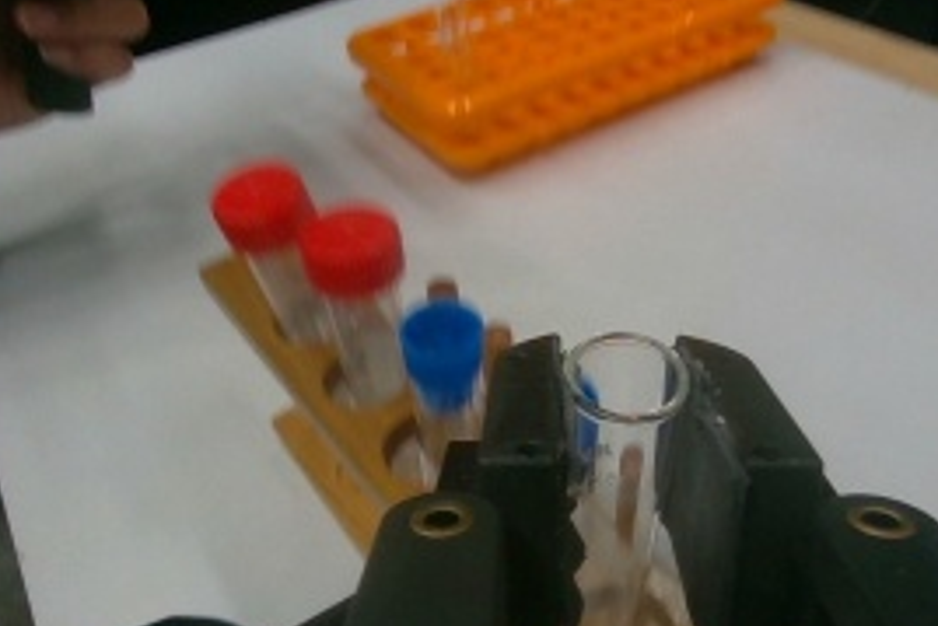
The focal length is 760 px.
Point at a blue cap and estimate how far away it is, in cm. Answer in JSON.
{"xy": [442, 333], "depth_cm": 14.6}
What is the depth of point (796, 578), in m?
0.078
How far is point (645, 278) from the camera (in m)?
0.342
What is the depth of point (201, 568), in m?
0.254
